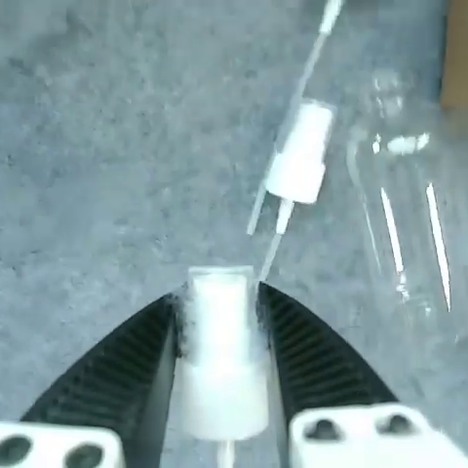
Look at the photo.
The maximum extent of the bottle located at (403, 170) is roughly 144 mm.
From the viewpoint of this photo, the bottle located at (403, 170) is 193 mm away.
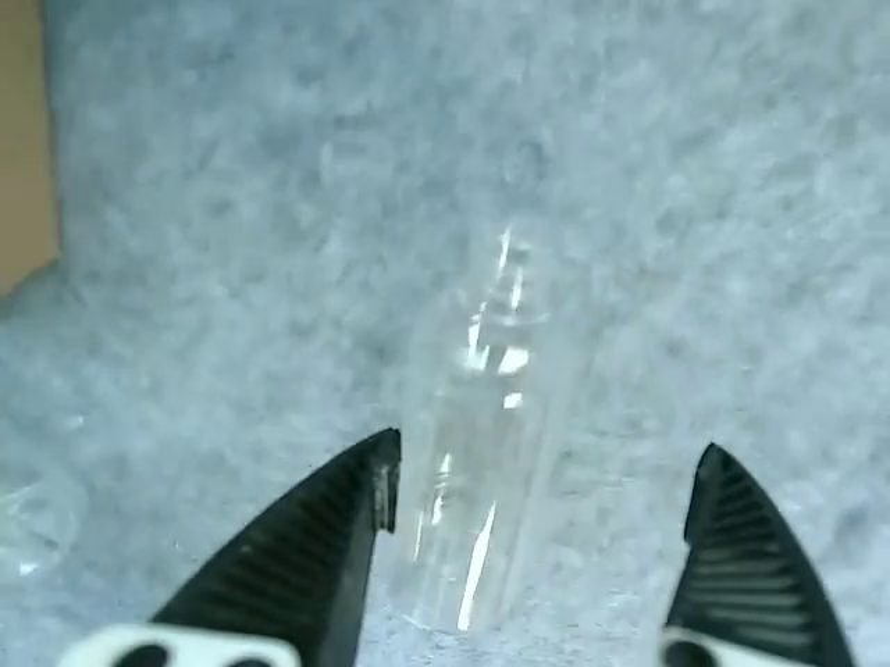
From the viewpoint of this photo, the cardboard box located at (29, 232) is 151 mm away.
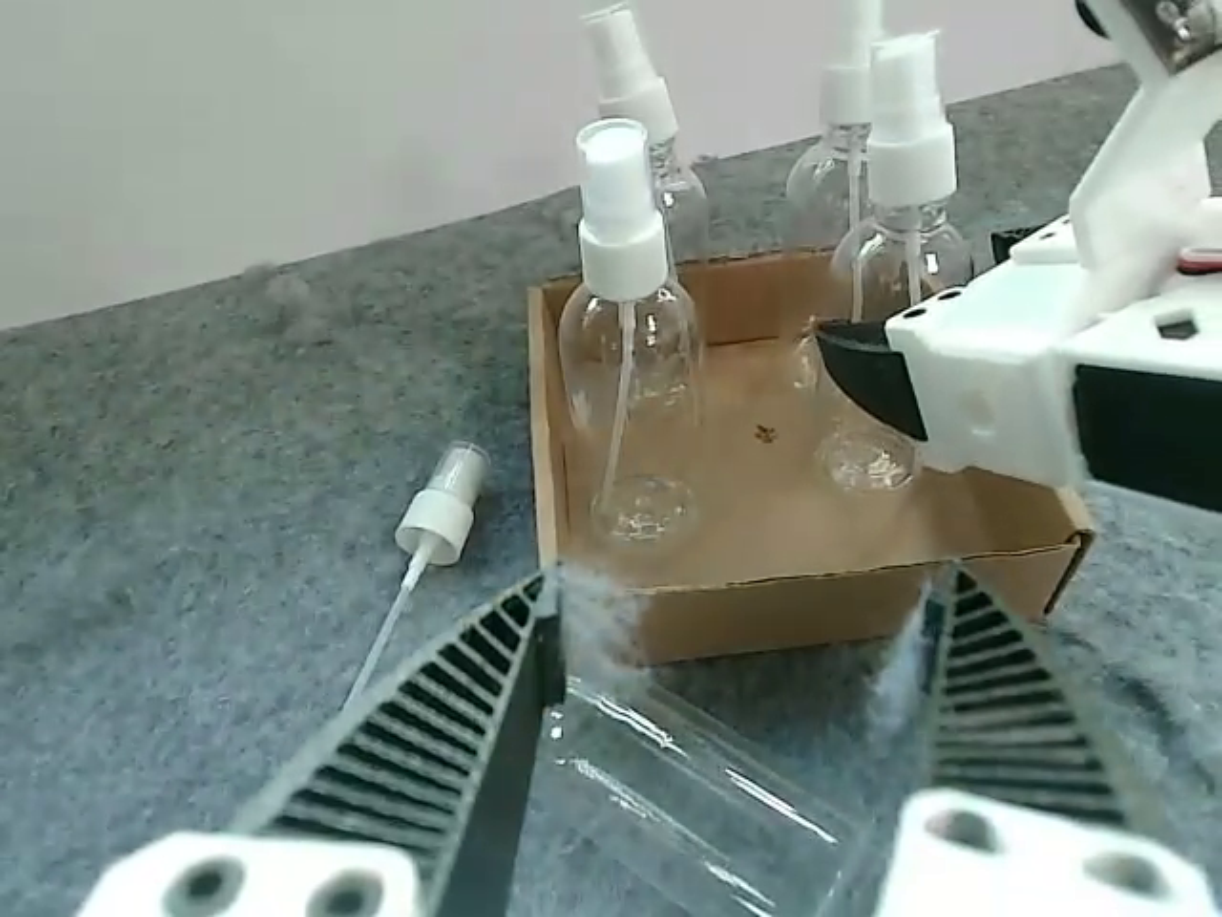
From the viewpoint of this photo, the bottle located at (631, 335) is 231 mm away.
